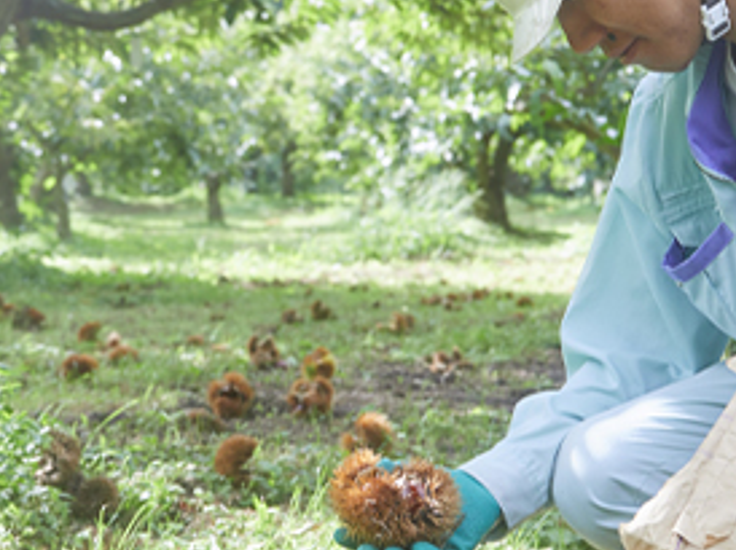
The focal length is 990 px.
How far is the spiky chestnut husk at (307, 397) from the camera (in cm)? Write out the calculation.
Opposite edges: (286, 398), (334, 398)
True span ≈ 15.5 cm
Apparent span = 334 − 286 = 48 px
Distance = focal length × true span ÷ apparent span = 990 × 15.5 ÷ 48 = 319.7 cm
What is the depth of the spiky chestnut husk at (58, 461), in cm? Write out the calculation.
Opposite edges: (62, 431), (63, 492)
True span ≈ 14.1 cm
Apparent span = √((63 − 62)² + (492 − 431)²) = 61 px
Distance = focal length × true span ÷ apparent span = 990 × 14.1 ÷ 61 = 228.8 cm
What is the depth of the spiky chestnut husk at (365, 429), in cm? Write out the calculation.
Opposite edges: (341, 436), (396, 436)
True span ≈ 14.7 cm
Apparent span = 396 − 341 = 55 px
Distance = focal length × true span ÷ apparent span = 990 × 14.7 ÷ 55 = 264.6 cm
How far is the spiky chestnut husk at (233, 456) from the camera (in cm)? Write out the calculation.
Opposite edges: (249, 436), (233, 484)
True span ≈ 12.9 cm
Apparent span = √((249 − 233)² + (484 − 436)²) = 51 px
Distance = focal length × true span ÷ apparent span = 990 × 12.9 ÷ 51 = 250.4 cm
